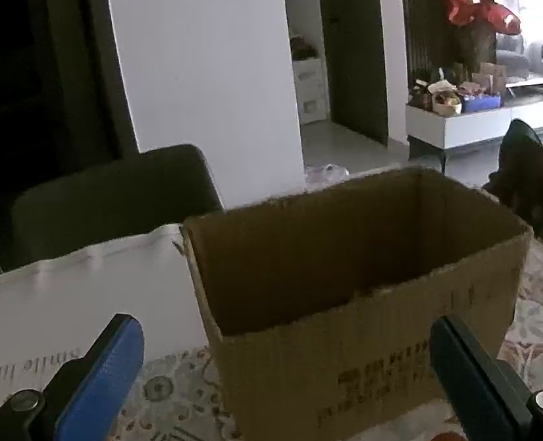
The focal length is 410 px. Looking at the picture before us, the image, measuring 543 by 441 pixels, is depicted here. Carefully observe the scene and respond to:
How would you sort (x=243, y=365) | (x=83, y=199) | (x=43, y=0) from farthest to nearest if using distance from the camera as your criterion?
(x=43, y=0)
(x=83, y=199)
(x=243, y=365)

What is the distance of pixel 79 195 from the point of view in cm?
64.1

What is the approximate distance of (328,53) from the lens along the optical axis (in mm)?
3388

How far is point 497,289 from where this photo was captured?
0.256m

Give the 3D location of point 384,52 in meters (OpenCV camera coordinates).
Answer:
(0.789, -1.178, 2.588)

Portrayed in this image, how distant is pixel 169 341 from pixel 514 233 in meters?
0.357

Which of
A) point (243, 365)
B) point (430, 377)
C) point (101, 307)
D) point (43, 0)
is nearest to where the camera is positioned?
point (243, 365)

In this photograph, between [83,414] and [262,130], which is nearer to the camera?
[83,414]

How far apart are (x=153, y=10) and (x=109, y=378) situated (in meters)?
1.323

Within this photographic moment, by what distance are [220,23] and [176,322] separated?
1.120 metres

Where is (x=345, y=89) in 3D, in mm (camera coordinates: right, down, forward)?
(630, -1117, 3282)

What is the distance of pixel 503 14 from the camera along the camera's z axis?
2053 mm

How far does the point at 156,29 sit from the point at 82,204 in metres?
0.807

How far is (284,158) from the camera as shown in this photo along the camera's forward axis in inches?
61.22

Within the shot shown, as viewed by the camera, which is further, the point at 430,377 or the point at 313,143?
the point at 313,143

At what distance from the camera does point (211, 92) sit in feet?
4.411

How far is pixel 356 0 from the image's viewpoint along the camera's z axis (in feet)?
8.992

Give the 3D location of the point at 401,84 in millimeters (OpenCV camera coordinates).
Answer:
(875, -919, 2534)

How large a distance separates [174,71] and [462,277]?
4.081 ft

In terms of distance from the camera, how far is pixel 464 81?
2.386 meters

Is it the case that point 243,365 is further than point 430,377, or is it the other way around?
point 430,377

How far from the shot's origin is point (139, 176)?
0.672m

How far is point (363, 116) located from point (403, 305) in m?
3.141
